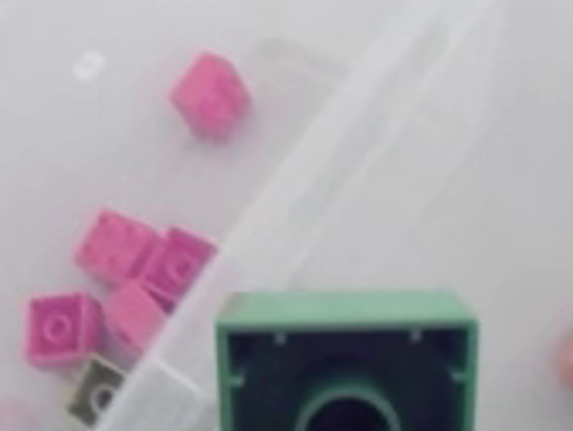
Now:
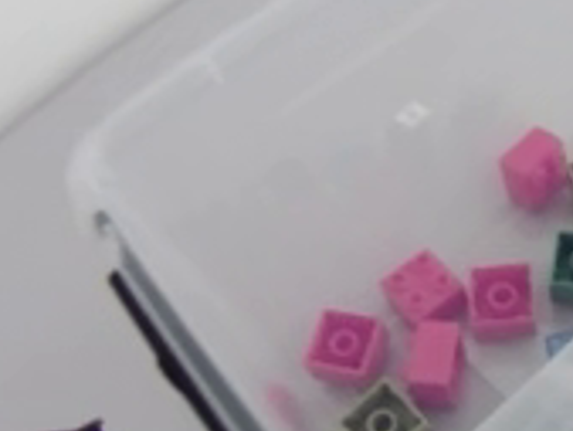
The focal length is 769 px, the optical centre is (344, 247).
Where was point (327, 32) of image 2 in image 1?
out of view
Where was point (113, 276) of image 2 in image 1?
out of view
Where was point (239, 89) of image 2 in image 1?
out of view
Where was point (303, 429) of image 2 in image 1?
out of view
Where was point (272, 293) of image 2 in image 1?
out of view
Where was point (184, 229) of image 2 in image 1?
out of view
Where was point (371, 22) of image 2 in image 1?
out of view
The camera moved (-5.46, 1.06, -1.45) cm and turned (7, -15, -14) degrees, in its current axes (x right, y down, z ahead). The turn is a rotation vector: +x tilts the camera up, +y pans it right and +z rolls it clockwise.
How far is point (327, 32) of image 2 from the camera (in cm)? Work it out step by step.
In image 1: out of view, so can't triangulate
Depth by eye ≈ 30.1 cm
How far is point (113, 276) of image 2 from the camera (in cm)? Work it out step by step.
In image 1: out of view, so can't triangulate
Depth by eye ≈ 24.6 cm
